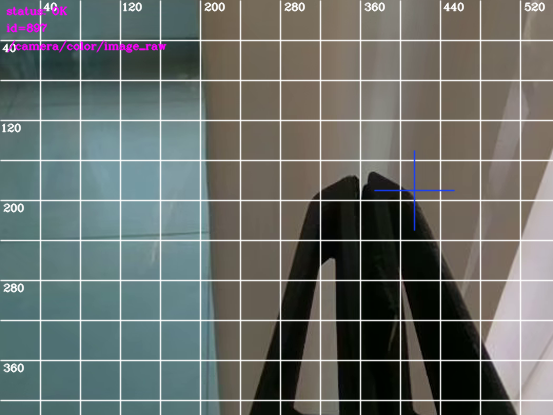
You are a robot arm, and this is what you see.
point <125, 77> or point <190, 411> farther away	point <125, 77>
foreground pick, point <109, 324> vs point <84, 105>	point <109, 324>
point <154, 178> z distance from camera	129.9 cm
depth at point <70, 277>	112.8 cm
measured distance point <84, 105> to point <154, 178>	28.5 cm
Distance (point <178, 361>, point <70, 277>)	24.6 cm
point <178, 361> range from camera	102.0 cm
